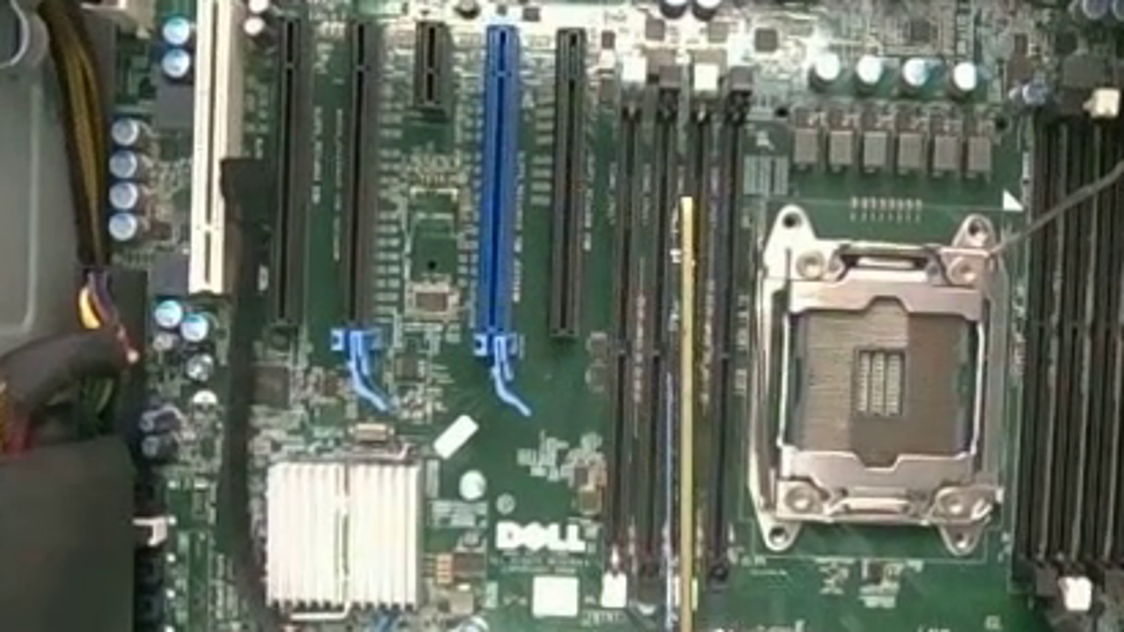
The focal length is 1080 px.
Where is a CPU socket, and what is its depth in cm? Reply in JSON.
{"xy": [881, 335], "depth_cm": 32.4}
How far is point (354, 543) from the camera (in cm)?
31.7
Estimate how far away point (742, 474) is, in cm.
32.6
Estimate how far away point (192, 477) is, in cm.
32.3
